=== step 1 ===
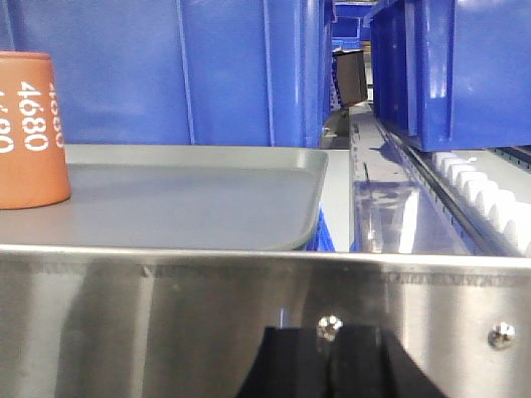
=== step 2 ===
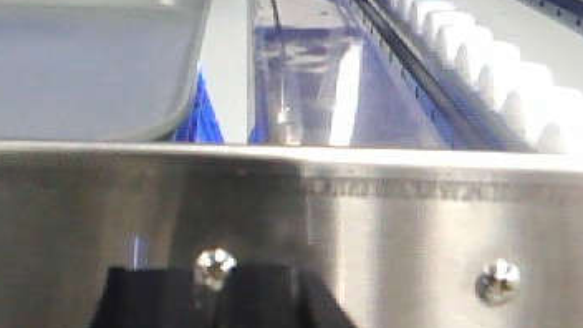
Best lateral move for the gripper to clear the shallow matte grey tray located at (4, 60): right.
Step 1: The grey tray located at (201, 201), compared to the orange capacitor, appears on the right side in the image.
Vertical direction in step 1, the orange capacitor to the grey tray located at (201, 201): down.
